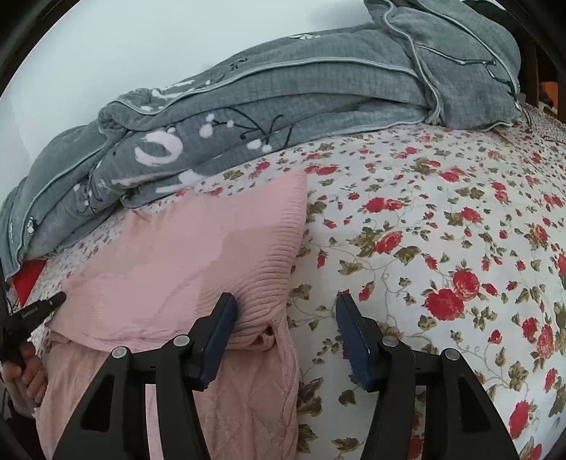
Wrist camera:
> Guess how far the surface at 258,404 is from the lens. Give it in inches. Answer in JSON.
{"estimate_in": 3.3}
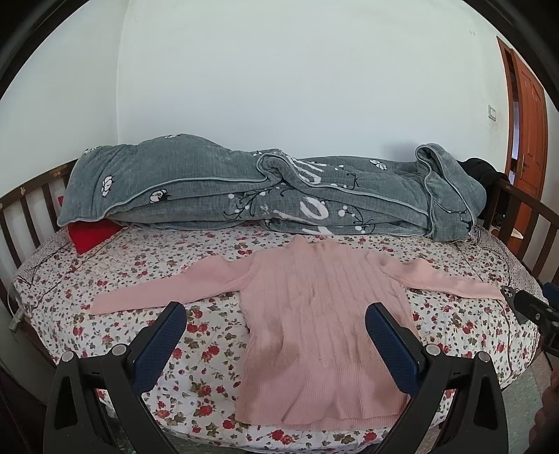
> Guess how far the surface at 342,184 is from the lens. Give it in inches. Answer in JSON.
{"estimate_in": 27.5}
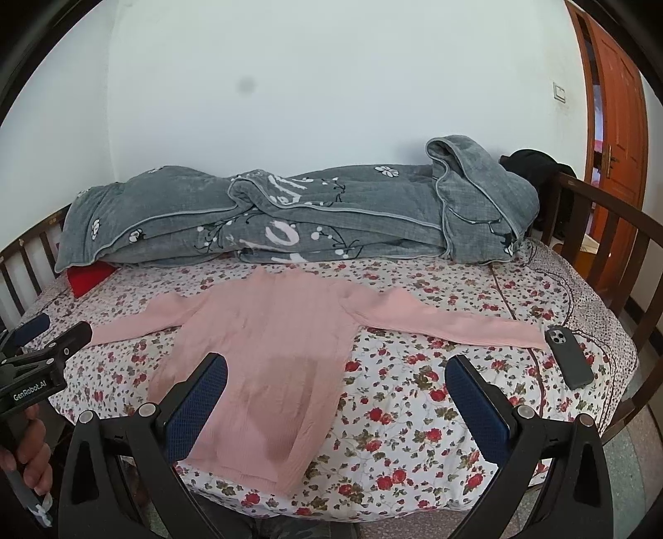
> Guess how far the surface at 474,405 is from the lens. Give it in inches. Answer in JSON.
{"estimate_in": 3.1}
